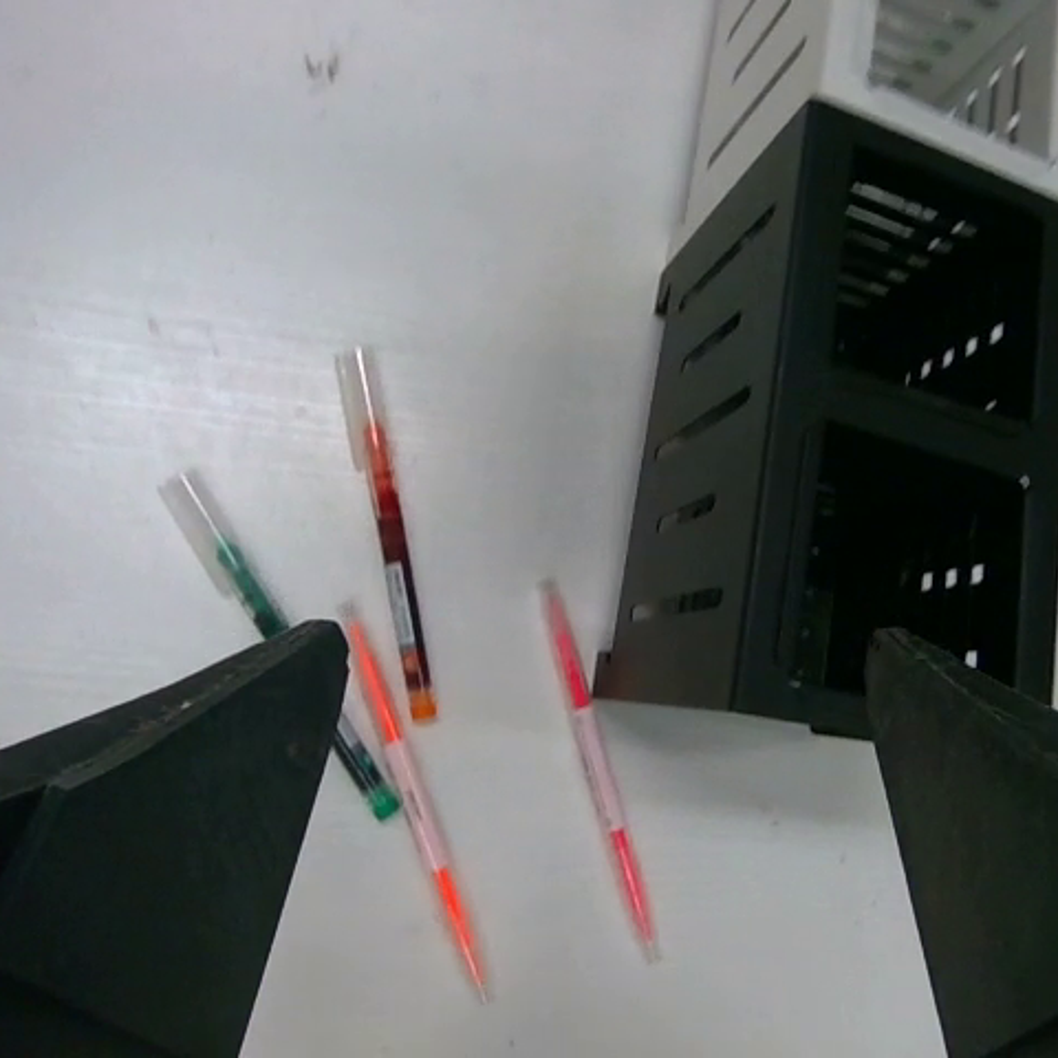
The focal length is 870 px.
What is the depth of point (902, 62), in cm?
34.9
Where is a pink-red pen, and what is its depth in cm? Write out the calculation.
Position in the image: (598, 772)
Endpoints: (545, 583), (651, 958)
Apparent span = √((651 - 545)² + (958 - 583)²) = 390 px
True span ≈ 15.2 cm
Distance from the camera = focal length × true span / apparent span = 870 × 15.2 / 390 = 33.9 cm
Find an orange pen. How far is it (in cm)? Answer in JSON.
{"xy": [413, 805], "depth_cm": 30.9}
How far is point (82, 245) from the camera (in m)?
0.305
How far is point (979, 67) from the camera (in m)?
0.336
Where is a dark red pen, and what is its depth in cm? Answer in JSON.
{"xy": [389, 552], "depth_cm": 32.0}
